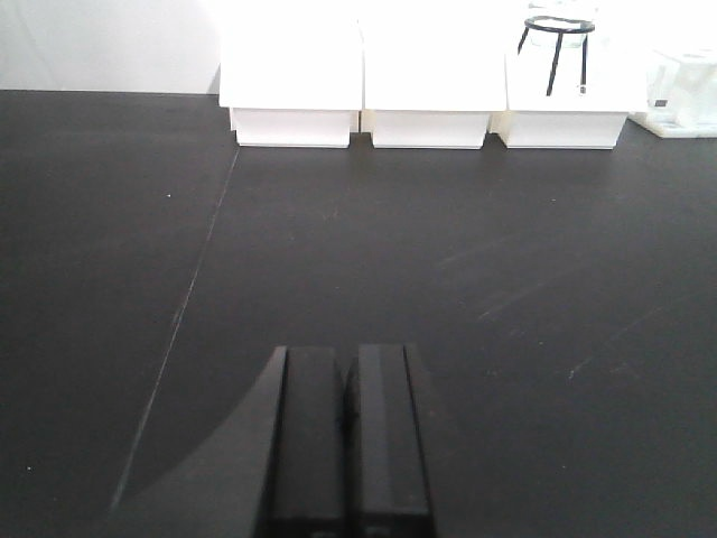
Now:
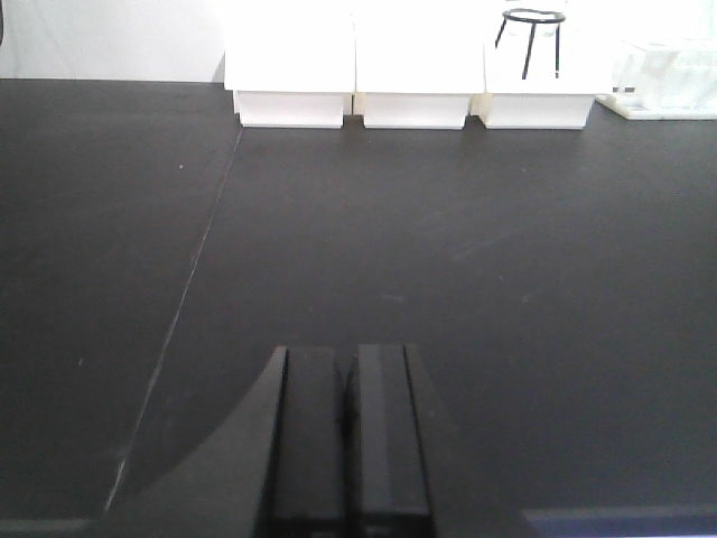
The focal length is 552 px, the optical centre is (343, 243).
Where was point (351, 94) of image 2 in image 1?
[358, 111]
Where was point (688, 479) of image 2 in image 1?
out of view
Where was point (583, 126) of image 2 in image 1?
[613, 145]
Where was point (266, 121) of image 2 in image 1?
[265, 140]
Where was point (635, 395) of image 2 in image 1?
out of view
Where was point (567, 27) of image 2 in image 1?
[595, 36]
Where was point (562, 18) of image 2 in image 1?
[591, 28]
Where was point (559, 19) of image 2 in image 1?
[588, 29]
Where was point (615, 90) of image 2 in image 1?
[648, 105]
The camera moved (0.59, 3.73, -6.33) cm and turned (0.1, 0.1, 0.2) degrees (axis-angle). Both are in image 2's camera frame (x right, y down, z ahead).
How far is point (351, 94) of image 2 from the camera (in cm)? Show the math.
Same point in image 1: (358, 111)
Lens distortion: small
Corrected for the turn = (358, 111) rotated by (-0.1, -0.1, -0.2) degrees = (357, 112)
Shift in y = 112 - 94 = 18 px
Pixels from centre = 112 - 243 = -131 px
Depth = (focal length * move down - pixels from centre * move ahead) / shift = (552 * 3.73 - (-131) * (-6.33)) / 18 = (2058.96 - 829.23) / 18 = 1229.73 / 18 = 68.3 cm
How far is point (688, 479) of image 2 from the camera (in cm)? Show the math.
Same point in image 1: out of view, so can't triangulate
Estimated depth ≈ 27.6 cm
